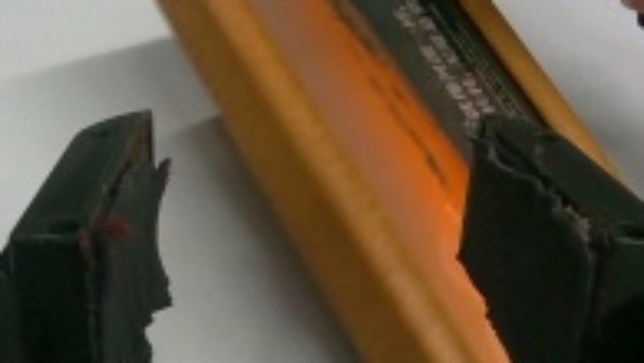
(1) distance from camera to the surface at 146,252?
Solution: around 9.4 centimetres
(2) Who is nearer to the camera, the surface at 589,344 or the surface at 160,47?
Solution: the surface at 589,344
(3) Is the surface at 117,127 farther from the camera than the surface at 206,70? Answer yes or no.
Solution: no
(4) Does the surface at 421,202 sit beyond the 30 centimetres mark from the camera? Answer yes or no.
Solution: no
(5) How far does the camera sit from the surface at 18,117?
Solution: around 21.2 centimetres
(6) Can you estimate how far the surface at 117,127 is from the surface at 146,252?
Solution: around 1.8 centimetres
